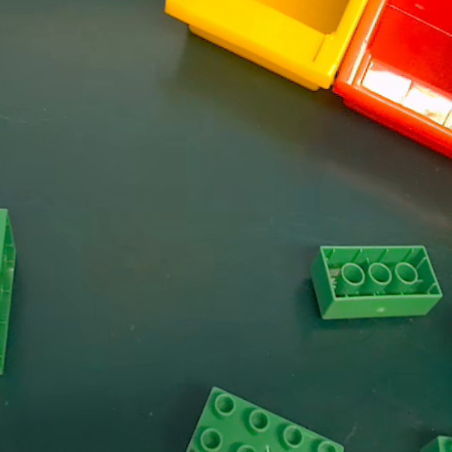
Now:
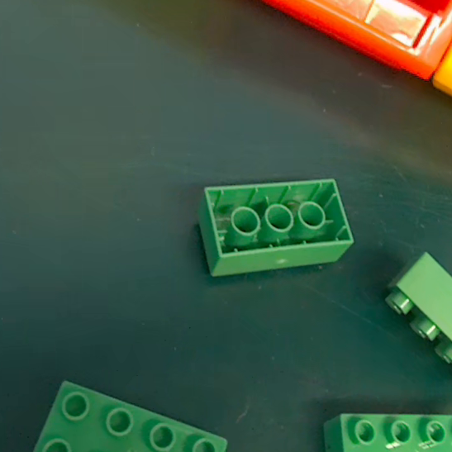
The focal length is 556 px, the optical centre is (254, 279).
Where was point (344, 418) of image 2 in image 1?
[442, 439]
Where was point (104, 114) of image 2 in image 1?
[233, 190]
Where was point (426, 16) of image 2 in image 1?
out of view
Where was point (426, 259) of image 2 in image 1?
out of view
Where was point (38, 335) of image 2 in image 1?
[186, 355]
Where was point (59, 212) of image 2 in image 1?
[200, 262]
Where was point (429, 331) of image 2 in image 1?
out of view
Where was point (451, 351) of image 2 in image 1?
out of view
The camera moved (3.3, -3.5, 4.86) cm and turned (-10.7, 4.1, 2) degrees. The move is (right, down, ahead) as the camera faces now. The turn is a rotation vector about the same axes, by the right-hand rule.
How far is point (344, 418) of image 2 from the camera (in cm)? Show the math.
Match in image 1: (442, 439)
Lens distortion: small, but non-square pixels can throw off triangulation
Depth ~ 22.5 cm
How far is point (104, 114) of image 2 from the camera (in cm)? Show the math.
Match in image 1: (233, 190)
Lens distortion: small, but non-square pixels can throw off triangulation
Depth ~ 26.6 cm
